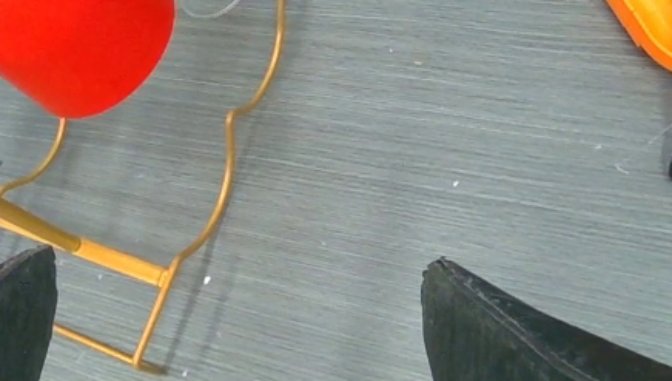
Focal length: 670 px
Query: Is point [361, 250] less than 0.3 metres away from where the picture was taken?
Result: nope
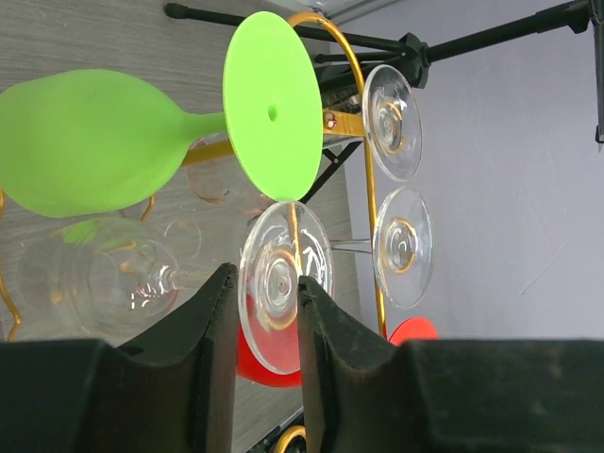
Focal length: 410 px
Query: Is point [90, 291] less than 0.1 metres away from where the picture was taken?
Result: nope
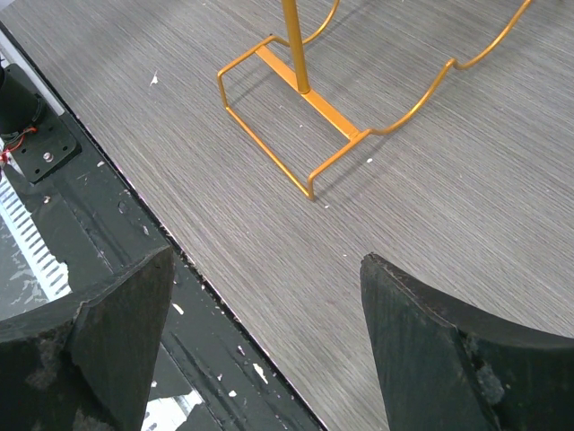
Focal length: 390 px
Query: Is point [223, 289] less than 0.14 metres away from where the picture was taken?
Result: nope
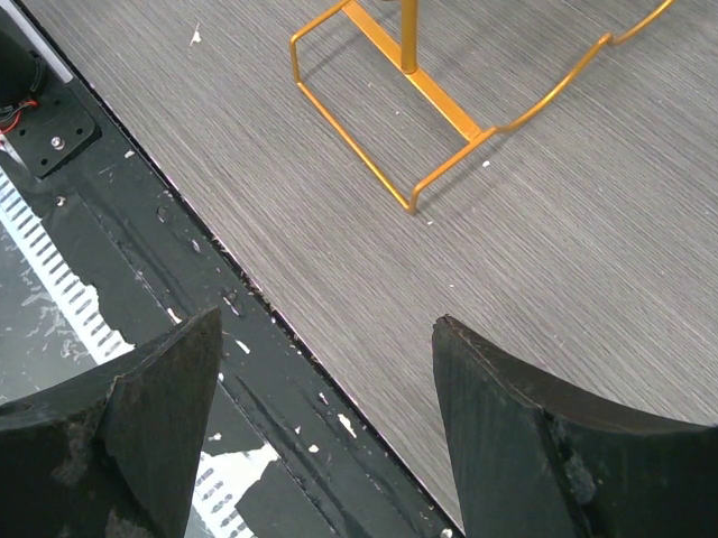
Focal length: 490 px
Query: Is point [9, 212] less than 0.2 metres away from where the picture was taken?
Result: nope
